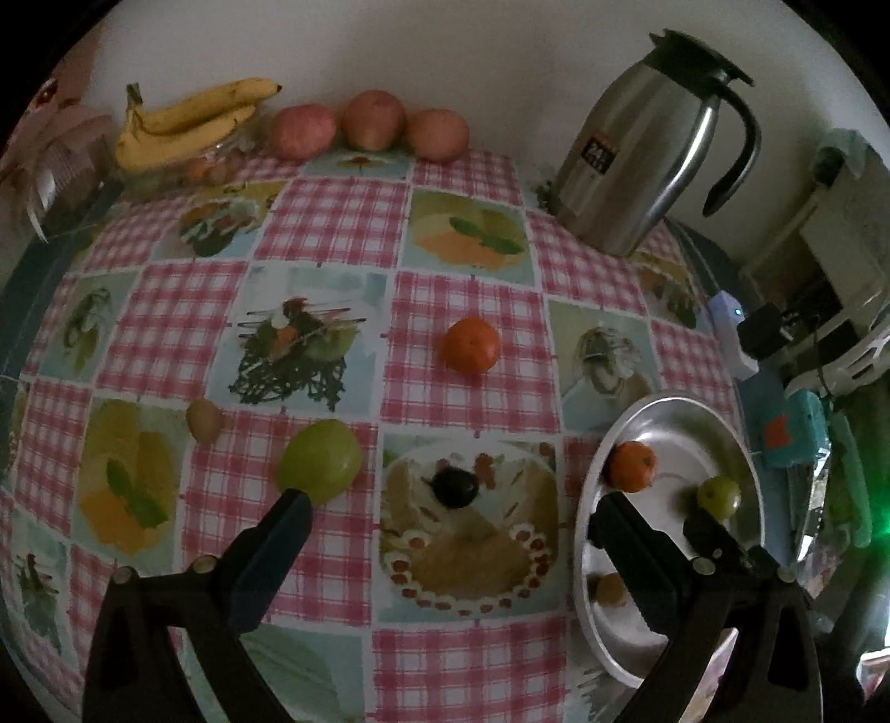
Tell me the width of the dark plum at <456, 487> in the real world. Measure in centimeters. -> 2.6
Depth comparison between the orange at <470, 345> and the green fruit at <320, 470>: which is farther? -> orange
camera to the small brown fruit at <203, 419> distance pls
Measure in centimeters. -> 16.2
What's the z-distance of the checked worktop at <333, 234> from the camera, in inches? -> 10.0
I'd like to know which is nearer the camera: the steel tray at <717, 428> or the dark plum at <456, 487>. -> dark plum
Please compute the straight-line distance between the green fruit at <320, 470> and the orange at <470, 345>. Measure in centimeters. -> 11.4
